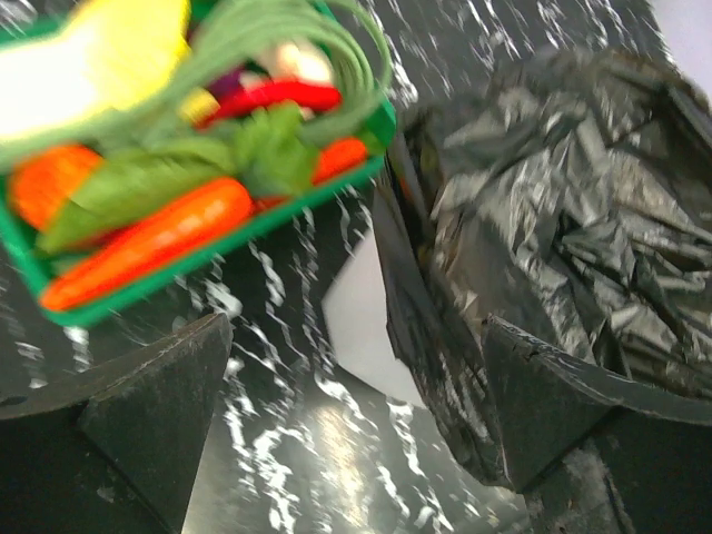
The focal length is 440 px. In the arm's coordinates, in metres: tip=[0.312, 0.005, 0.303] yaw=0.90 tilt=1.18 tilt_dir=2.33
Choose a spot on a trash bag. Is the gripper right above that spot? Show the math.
Trash bag: at (542, 199)
Spot straight below the gripper: (252, 372)
Gap right in the image ~ 0.101 m
Gap up in the image ~ 0.071 m
Image right, in the arm's axes = (cos(yaw), sin(yaw)) = (cos(0.90), sin(0.90)) = (0.622, 0.783)
Image up, in the arm's axes = (-sin(yaw), cos(yaw)) = (-0.783, 0.622)
Move = gap right * image right + gap up * image up = 0.101 * (0.622, 0.783) + 0.071 * (-0.783, 0.622) = (0.007, 0.123) m
Target = tip + move = (0.312, 0.005) + (0.007, 0.123) = (0.319, 0.128) m
Distance to move = sqrt(0.007**2 + 0.123**2) = 0.123 m
Lined up (within 0.02 m)? 0.123 >= 0.02, so no
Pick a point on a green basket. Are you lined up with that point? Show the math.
Green basket: at (18, 236)
Spot straight below the gripper: (252, 372)
Gap right in the image ~ -0.190 m
Gap up in the image ~ 0.090 m
Image right, in the arm's axes = (cos(yaw), sin(yaw)) = (cos(0.90), sin(0.90)) = (0.622, 0.783)
Image up, in the arm's axes = (-sin(yaw), cos(yaw)) = (-0.783, 0.622)
Move = gap right * image right + gap up * image up = -0.190 * (0.622, 0.783) + 0.090 * (-0.783, 0.622) = (-0.189, -0.093) m
Target = tip + move = (0.312, 0.005) + (-0.189, -0.093) = (0.123, -0.088) m
Distance to move = sqrt((-0.189)**2 + (-0.093)**2) = 0.211 m
Lined up (within 0.02 m)? 0.211 >= 0.02, so no
